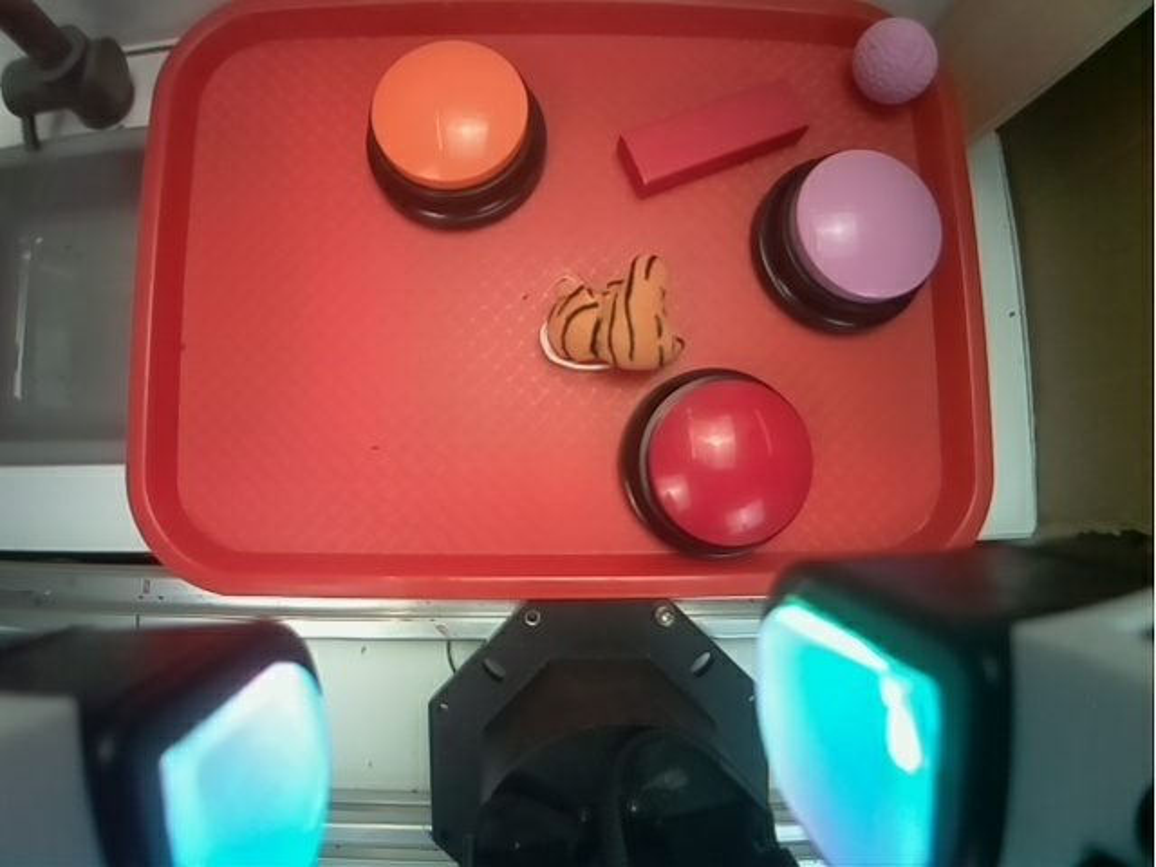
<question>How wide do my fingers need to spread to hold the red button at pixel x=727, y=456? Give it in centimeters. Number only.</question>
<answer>7.4</answer>
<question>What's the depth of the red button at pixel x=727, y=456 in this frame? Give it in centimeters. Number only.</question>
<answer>24.8</answer>
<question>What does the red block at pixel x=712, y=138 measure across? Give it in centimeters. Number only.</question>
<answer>3.2</answer>
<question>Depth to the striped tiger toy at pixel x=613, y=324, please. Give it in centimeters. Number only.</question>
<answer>25.2</answer>
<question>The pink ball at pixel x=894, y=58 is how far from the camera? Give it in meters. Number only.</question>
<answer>0.275</answer>
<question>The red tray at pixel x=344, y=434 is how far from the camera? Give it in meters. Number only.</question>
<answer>0.281</answer>
